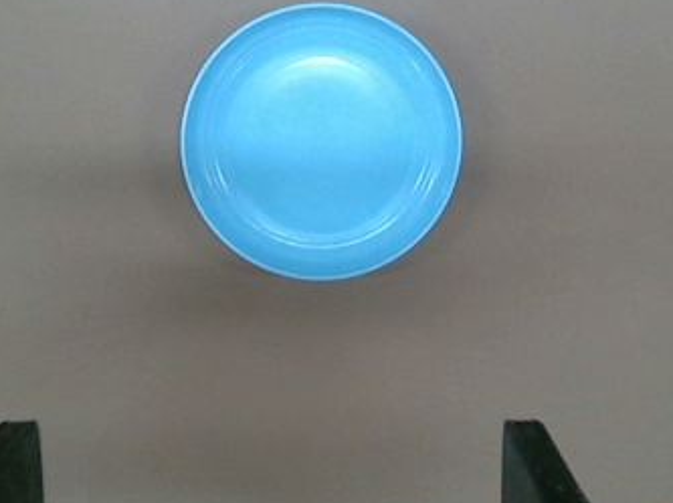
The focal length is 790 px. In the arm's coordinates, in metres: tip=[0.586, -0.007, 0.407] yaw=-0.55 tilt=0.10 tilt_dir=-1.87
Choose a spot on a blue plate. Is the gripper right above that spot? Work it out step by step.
Blue plate: at (324, 118)
Going straight down, the gripper lands at: (295, 125)
Gap right in the picture ≈ 0.022 m
Gap up in the picture ≈ 0.005 m
Picture right, in the arm's axes = (cos(yaw), sin(yaw)) = (cos(-0.55), sin(-0.55)) = (0.853, -0.523)
Picture up, in the arm's axes = (-sin(yaw), cos(yaw)) = (0.523, 0.853)
Move = gap right × picture right + gap up × picture up = 0.022 × (0.853, -0.523) + 0.005 × (0.523, 0.853) = (0.021, -0.007) m
Goal = tip + move = (0.586, -0.007) + (0.021, -0.007) = (0.607, -0.014) m
Distance to move = √(0.021² + (-0.007)²) = 0.022 m
Lined up (within 0.02 m)? 0.022 ≥ 0.02, so no
